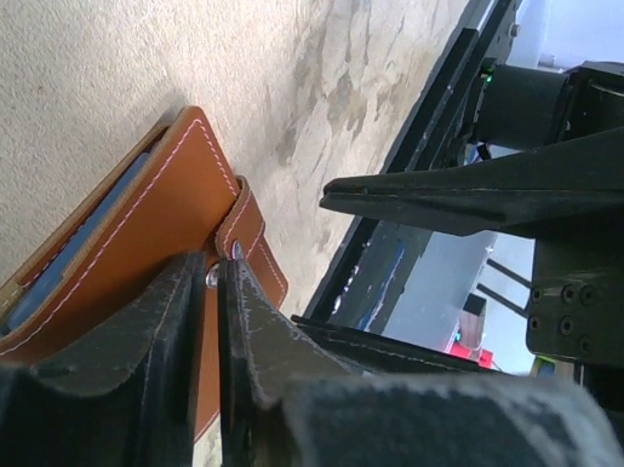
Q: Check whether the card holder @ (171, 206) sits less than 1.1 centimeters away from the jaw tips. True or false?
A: False
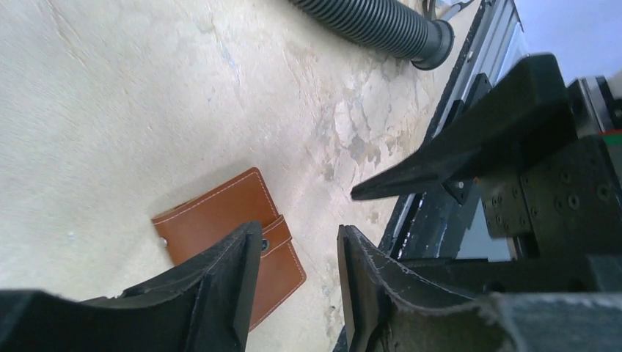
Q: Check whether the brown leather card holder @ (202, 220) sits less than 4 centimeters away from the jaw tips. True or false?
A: False
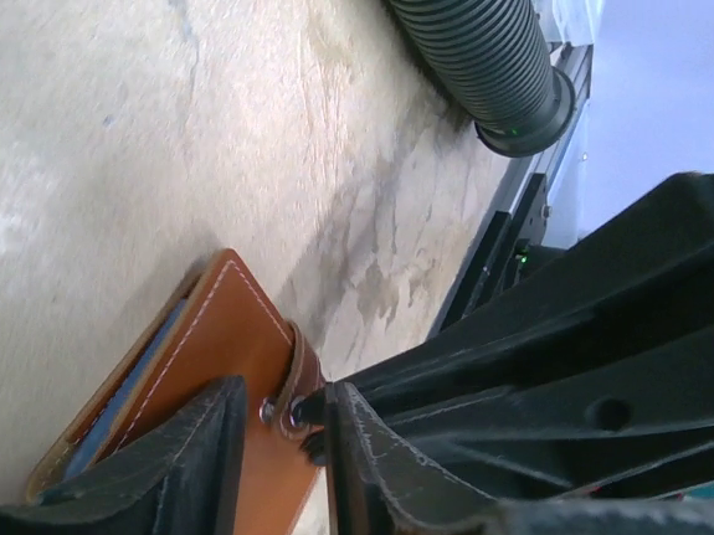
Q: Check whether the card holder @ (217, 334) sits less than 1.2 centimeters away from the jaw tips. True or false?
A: False
